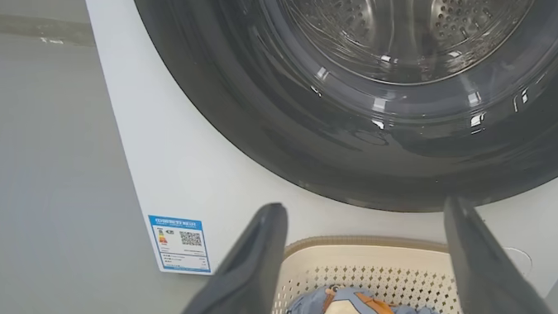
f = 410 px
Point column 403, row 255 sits 0.506 meters from the camera.
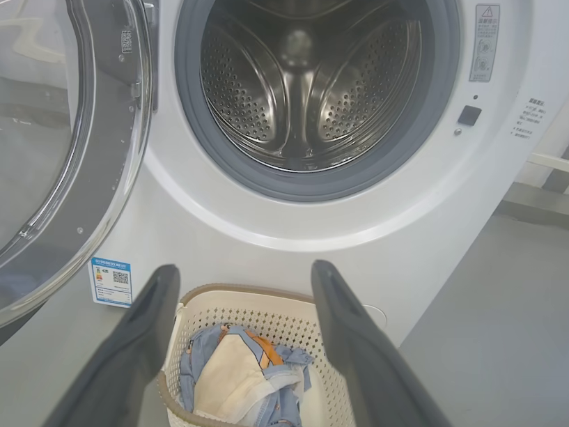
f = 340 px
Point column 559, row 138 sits 1.345 meters from the camera.
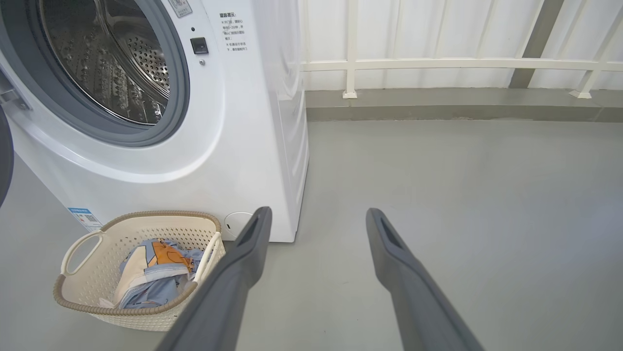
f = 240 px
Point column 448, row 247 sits 0.558 meters from the camera.
